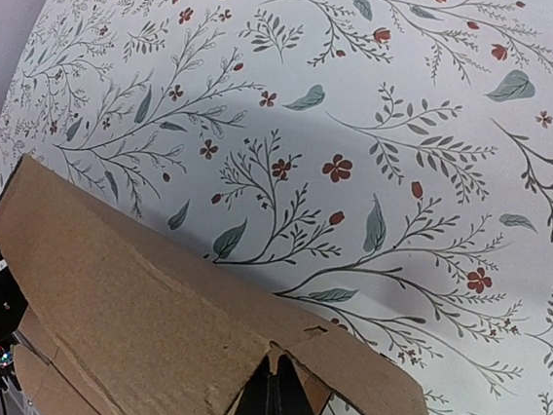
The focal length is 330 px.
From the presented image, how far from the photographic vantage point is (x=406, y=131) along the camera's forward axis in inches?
7.06

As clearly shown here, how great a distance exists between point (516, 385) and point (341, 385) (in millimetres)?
145

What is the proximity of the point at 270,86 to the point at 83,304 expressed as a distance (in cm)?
17.6

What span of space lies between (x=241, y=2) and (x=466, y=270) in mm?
250

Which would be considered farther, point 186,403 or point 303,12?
point 303,12

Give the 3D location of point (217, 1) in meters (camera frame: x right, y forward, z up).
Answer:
(-0.049, 0.242, 0.175)

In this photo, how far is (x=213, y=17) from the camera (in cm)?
24.2

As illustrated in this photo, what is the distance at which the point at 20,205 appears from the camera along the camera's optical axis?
0.439 feet

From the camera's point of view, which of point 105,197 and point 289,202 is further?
point 105,197

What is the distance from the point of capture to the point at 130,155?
261 mm

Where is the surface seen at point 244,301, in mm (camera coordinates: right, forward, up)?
(-12, 120, -35)

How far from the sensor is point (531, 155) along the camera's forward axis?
0.490ft

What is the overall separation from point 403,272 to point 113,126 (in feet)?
0.87

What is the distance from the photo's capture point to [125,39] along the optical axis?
11.22 inches

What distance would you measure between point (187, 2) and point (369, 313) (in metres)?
0.29

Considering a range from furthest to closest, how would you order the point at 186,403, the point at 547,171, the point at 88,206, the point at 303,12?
the point at 303,12 > the point at 547,171 > the point at 88,206 > the point at 186,403

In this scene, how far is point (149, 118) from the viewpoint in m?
0.26

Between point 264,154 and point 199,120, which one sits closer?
point 264,154

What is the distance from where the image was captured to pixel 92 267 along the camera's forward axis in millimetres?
103

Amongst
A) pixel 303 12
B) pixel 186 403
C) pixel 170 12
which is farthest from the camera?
pixel 170 12

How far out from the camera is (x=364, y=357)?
13.6 cm

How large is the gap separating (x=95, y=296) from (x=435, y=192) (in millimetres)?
171

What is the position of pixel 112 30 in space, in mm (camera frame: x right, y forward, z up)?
(-179, 297, 193)
